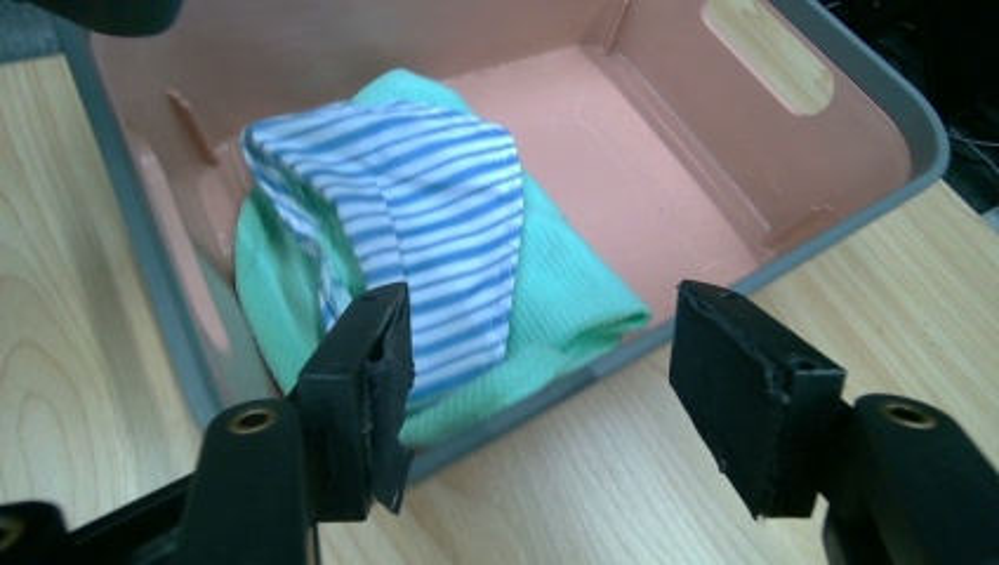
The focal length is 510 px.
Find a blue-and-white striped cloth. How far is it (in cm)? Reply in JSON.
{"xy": [411, 165], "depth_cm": 21.1}
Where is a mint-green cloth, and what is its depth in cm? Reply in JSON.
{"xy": [578, 307], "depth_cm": 19.8}
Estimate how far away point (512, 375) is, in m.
0.179
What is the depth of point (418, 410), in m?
0.181
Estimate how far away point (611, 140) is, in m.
0.281
